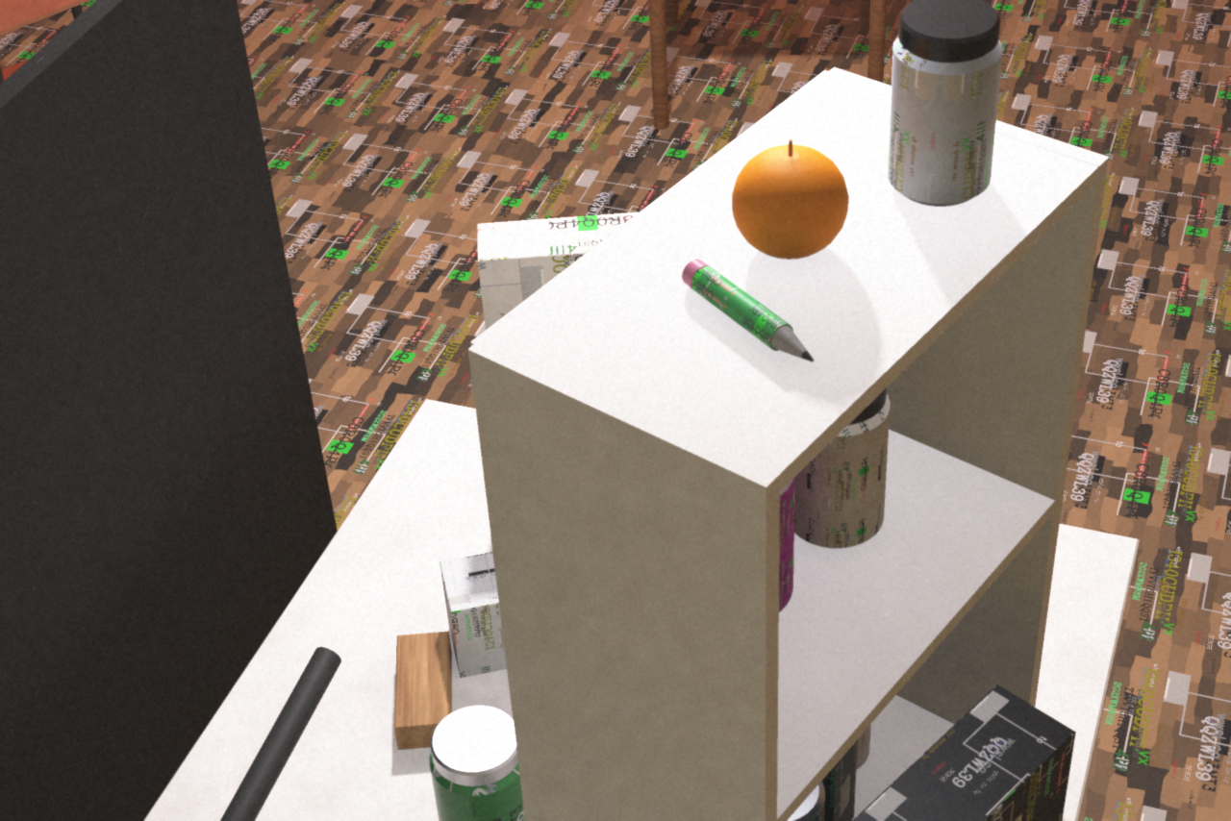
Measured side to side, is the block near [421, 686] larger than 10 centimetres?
no

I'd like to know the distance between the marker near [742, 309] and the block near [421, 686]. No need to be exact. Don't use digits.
sixty-three centimetres

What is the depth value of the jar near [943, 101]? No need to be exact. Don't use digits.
one hundred eight centimetres

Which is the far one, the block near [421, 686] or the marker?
the block

